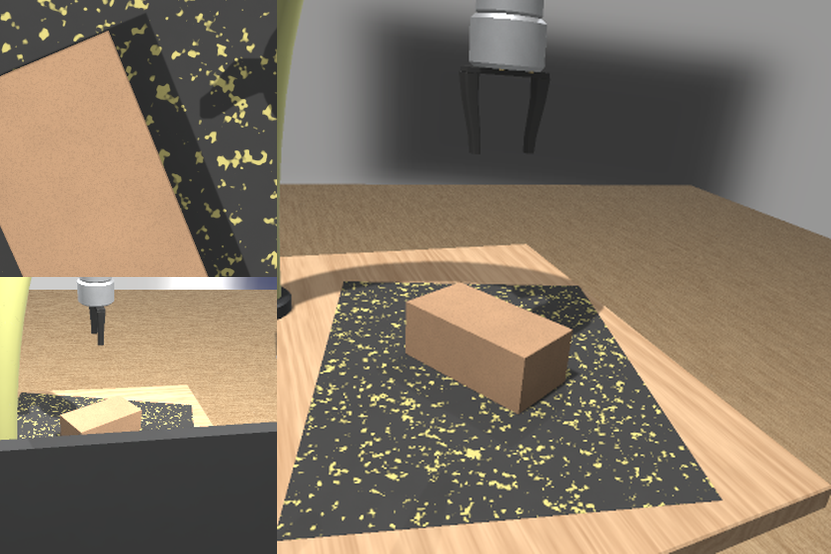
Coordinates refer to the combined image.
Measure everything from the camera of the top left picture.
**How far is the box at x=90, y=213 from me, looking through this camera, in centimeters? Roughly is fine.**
34 cm

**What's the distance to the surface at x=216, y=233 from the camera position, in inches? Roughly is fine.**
17 in

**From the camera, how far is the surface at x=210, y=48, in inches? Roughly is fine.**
16 in

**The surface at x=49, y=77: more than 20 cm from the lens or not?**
Yep

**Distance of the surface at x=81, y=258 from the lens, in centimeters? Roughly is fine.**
34 cm

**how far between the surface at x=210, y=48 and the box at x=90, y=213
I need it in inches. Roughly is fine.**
5 in

